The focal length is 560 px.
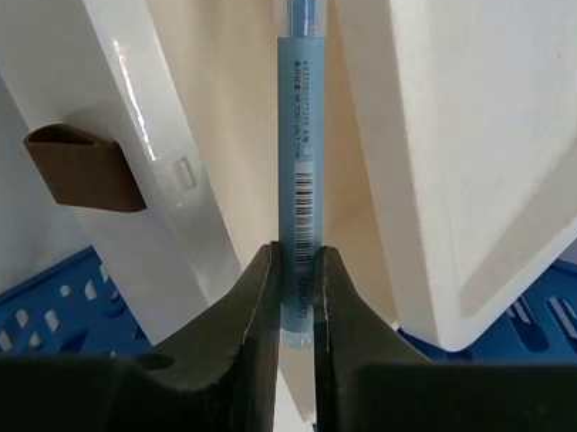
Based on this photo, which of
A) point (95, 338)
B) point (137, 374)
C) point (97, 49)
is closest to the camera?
point (137, 374)

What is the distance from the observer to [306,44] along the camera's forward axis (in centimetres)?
13.0

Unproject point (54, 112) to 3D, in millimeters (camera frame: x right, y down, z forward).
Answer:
(-61, -27, 149)

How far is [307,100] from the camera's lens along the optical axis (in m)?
0.134

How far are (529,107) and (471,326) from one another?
105 millimetres

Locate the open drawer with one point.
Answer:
(211, 13)

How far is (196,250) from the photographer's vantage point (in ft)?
0.486

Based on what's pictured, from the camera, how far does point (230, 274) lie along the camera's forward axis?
0.159m

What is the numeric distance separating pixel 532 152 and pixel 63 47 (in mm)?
222

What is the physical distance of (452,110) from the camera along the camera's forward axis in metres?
0.198

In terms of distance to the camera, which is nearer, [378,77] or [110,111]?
[110,111]

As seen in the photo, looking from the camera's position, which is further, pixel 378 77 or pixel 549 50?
pixel 549 50

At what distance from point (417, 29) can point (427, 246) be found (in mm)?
80

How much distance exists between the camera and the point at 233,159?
0.754 ft

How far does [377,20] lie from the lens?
15.2 cm

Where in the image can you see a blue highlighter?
[299,127]

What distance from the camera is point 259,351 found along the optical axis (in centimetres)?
7.8

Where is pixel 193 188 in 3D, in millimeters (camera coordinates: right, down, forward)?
(-24, -7, 142)

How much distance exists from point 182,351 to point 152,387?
1.58 inches
